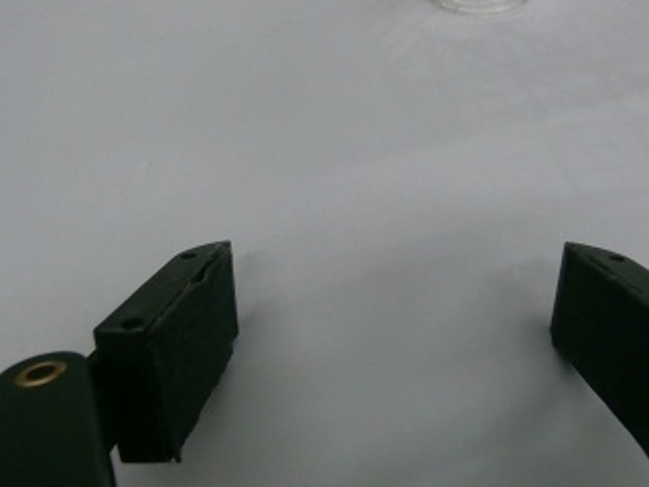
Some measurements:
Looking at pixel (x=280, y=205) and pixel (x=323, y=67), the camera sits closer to pixel (x=280, y=205).
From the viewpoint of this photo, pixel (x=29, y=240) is fourteen centimetres away.
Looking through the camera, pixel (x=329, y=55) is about sixteen centimetres away.
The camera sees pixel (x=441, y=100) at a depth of fifteen centimetres.
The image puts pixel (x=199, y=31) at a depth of eighteen centimetres.
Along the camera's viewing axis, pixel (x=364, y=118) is fifteen centimetres out.
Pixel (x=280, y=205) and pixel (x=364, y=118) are four centimetres apart.
